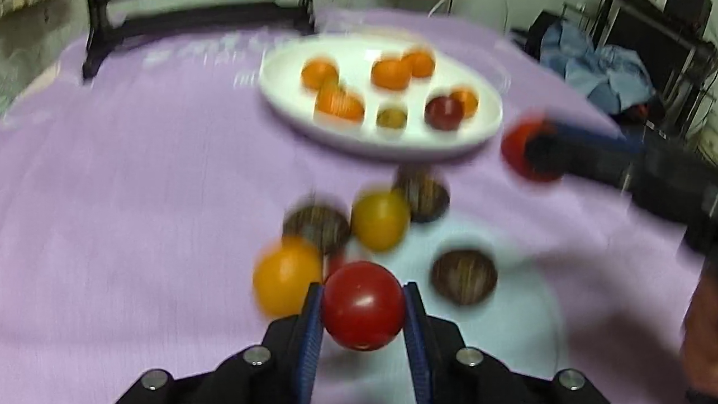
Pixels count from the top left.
Operator: Any idea how far the orange tomato at (x=286, y=277) is from the yellow tomato at (x=380, y=221)?
Robot: 6.4 cm
Operator: Find the true width of the red tomato at (x=363, y=306).
Robot: 2.7 cm
Operator: What width must the gripper clear to close on the yellow tomato at (x=380, y=221)?
Robot: 3.5 cm
Operator: Can you tell how far the orange tomato at (x=286, y=277) is from the camera?
Robot: 15.7 cm
